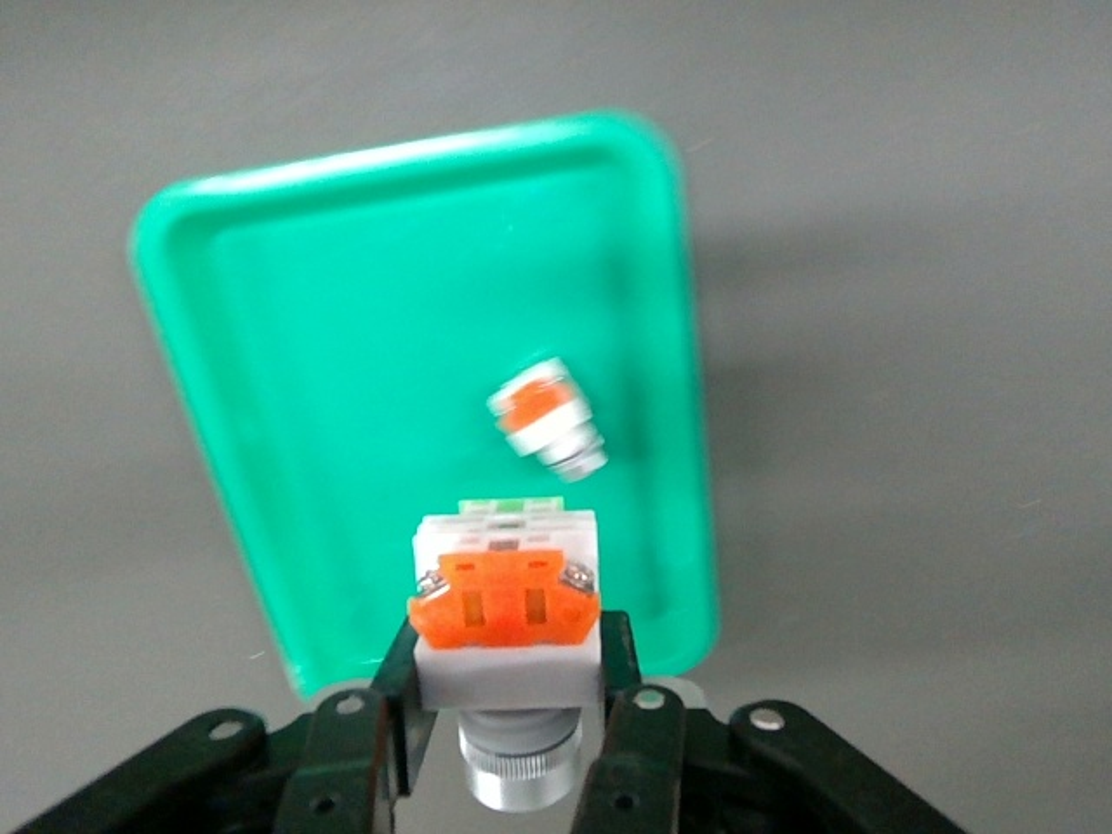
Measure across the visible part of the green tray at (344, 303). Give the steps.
Real size ~ 26.8 cm
Opposite edges: (201, 438), (698, 387)
Size in pixels = sqrt((698 - 201)**2 + (438 - 387)**2) = 500 px
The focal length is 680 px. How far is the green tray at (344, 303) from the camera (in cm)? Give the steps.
Depth = focal length * real size / size in pixels = 680 * 26.8 / 500 = 36.4 cm
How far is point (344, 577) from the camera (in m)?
0.423
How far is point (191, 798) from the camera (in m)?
0.097
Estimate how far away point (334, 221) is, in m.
0.346
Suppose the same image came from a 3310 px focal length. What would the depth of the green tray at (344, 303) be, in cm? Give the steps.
Depth = focal length * real size / size in pixels = 3310 * 26.8 / 500 = 177.4 cm
